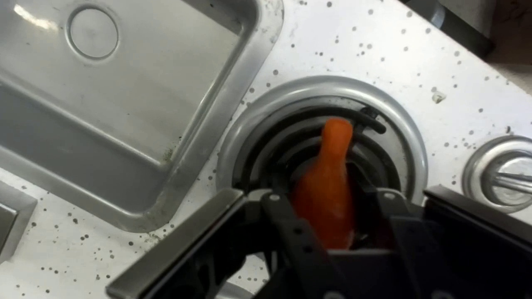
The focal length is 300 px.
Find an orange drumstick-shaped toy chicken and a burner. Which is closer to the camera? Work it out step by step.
Orange drumstick-shaped toy chicken: at (322, 202), depth ~ 15.5 cm
Burner: at (270, 148), depth ~ 18.4 cm
Depths: 15.5 < 18.4
Answer: orange drumstick-shaped toy chicken
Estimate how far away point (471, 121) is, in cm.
19.2
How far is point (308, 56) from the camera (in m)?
0.185
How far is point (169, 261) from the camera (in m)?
0.089
